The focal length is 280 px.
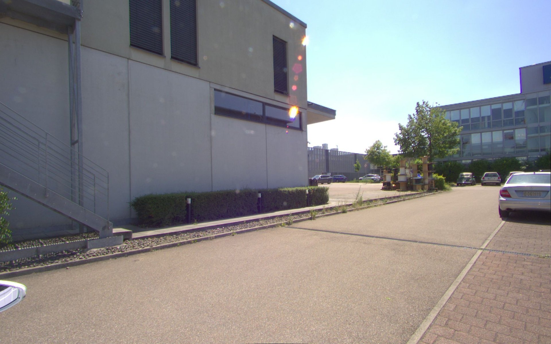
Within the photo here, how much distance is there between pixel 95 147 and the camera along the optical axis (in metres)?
7.83

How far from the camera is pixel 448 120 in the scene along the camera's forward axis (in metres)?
34.8

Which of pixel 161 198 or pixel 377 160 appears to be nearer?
pixel 161 198

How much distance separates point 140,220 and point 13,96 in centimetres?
417

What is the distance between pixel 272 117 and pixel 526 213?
1150 cm

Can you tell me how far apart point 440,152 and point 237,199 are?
108 feet

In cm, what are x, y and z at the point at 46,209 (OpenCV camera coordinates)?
(-571, 78, 702)

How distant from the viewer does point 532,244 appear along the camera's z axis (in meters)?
5.68

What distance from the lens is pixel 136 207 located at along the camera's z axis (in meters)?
8.21

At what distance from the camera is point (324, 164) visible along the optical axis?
260 ft

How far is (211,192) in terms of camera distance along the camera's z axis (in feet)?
29.7

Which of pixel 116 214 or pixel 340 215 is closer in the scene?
pixel 116 214

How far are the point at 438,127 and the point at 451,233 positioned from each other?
30.8 meters

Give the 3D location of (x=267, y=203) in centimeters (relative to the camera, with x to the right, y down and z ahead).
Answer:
(-31, 99, 1086)

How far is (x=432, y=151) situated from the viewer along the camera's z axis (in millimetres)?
35978

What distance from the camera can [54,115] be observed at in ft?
23.6

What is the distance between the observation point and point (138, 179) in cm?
864

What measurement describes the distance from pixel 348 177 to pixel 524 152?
30.5m

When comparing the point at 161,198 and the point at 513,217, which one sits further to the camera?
the point at 513,217

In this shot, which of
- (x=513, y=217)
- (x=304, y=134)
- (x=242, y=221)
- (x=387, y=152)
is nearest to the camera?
(x=242, y=221)

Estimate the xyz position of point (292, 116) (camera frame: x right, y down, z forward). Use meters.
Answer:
(0.89, -3.07, 14.88)

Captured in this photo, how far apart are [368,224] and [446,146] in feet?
108

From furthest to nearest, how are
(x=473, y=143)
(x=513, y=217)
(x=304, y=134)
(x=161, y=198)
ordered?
(x=473, y=143)
(x=304, y=134)
(x=513, y=217)
(x=161, y=198)
